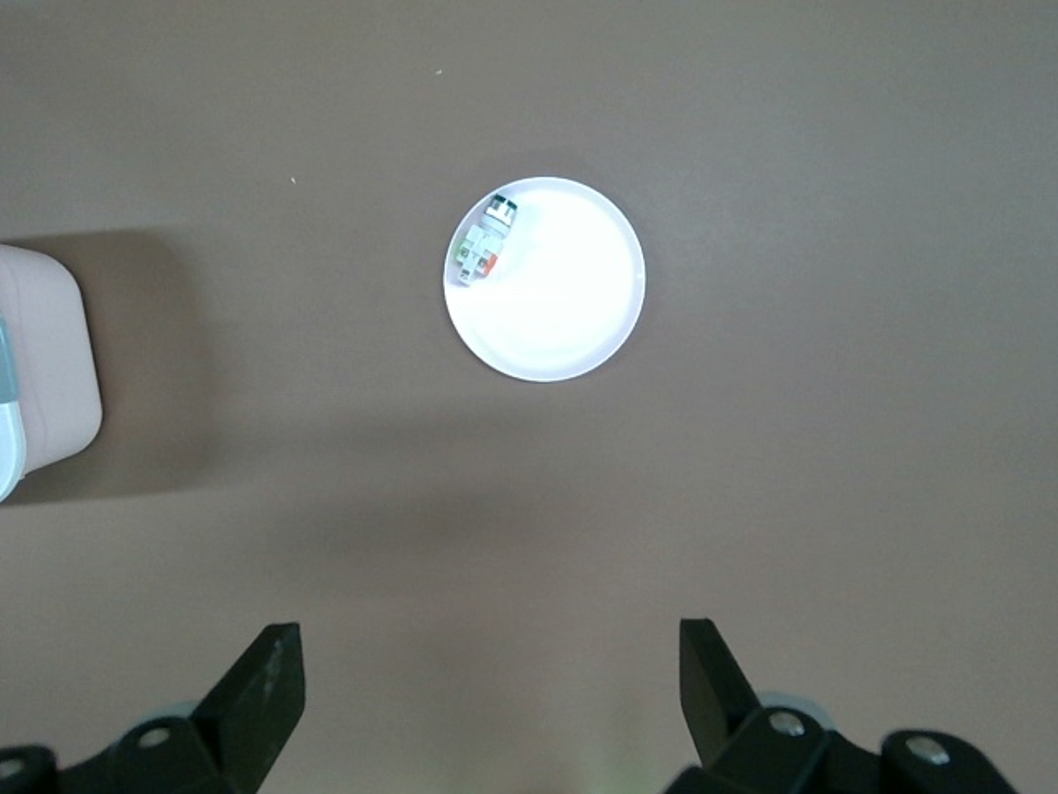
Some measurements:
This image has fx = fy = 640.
Operator: I'm about to grab the plate. How wide is it?
A. 18.4 centimetres B. 10.2 centimetres C. 5.7 centimetres
Robot: A
